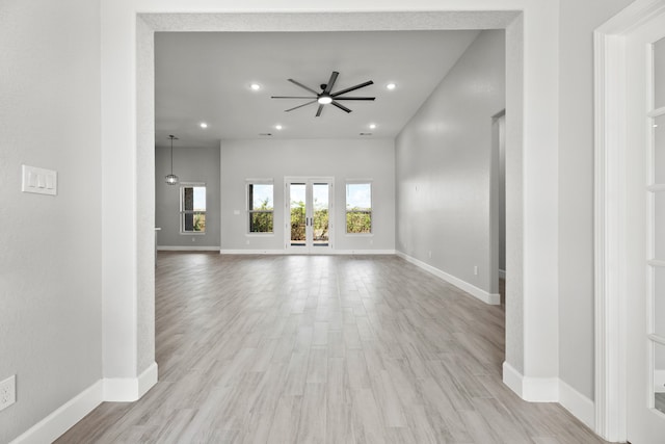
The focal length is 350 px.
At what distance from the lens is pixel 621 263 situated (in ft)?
5.52

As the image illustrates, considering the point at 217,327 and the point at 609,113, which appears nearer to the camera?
the point at 609,113

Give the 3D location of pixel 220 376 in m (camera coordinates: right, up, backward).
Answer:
(-0.74, -1.02, -2.32)

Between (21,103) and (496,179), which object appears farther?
(496,179)

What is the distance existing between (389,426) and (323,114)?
22.9 ft

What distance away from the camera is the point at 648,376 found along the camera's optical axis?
1562 mm

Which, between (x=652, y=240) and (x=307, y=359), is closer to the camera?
(x=652, y=240)

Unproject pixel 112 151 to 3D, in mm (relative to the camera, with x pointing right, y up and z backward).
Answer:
(-1276, 410, -2047)

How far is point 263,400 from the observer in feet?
6.61

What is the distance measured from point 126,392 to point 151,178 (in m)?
1.28

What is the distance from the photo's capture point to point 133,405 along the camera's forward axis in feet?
6.52

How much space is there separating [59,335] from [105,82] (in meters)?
1.40

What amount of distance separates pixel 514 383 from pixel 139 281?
2.33 metres

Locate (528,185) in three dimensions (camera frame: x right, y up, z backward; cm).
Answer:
(115, 21, -206)

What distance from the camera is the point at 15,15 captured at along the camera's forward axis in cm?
148

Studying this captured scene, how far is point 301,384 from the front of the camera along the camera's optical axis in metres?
2.22

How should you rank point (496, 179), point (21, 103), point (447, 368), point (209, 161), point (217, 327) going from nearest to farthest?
point (21, 103)
point (447, 368)
point (217, 327)
point (496, 179)
point (209, 161)

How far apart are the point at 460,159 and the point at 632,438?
399 cm

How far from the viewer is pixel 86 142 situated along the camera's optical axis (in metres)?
1.92

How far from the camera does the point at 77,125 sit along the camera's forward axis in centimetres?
185

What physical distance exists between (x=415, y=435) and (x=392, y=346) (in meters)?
1.17

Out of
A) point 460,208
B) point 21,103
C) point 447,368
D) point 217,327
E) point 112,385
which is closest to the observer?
point 21,103

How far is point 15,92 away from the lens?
4.84ft
